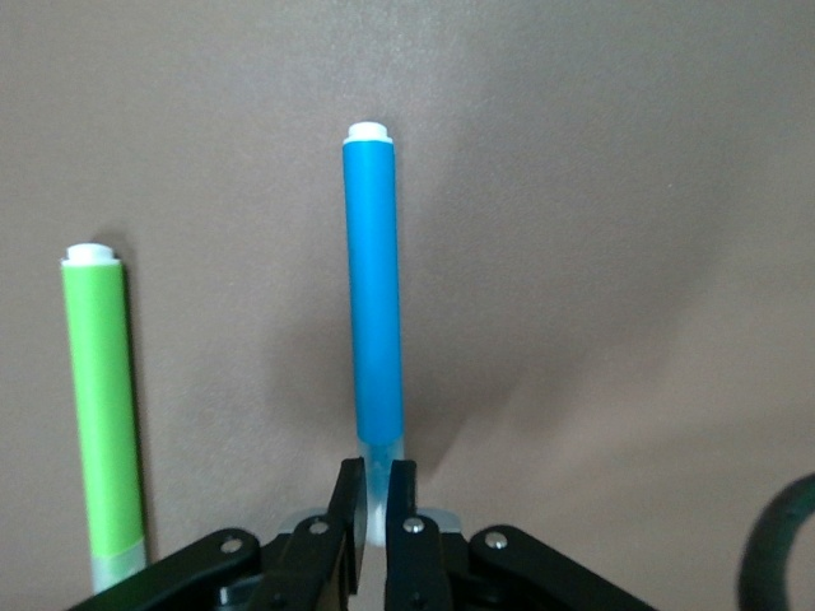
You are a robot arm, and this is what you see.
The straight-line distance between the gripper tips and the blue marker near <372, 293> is 7cm.
